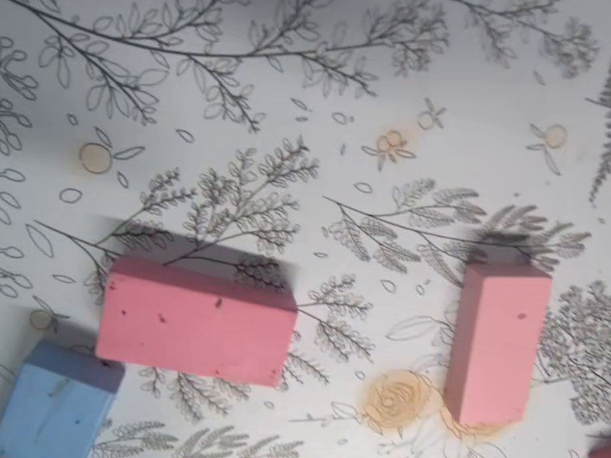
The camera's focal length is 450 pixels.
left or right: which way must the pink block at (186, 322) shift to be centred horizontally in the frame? right
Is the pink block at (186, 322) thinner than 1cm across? no
